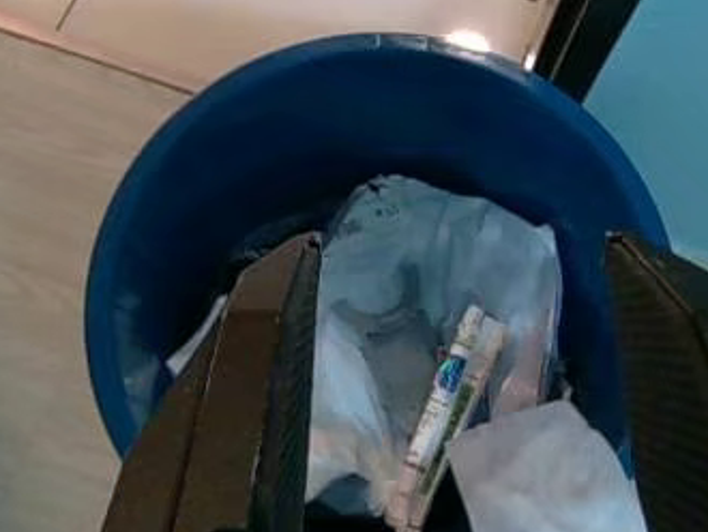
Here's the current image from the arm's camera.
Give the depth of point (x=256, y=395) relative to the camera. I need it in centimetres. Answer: 8.2
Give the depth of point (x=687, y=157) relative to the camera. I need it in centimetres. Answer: 52.6
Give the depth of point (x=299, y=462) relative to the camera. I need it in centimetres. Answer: 9.0
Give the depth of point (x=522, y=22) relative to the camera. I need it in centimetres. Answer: 80.4
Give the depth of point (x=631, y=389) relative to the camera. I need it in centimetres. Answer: 10.1
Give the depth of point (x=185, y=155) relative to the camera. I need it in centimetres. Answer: 47.1
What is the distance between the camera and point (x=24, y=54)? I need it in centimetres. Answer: 79.3
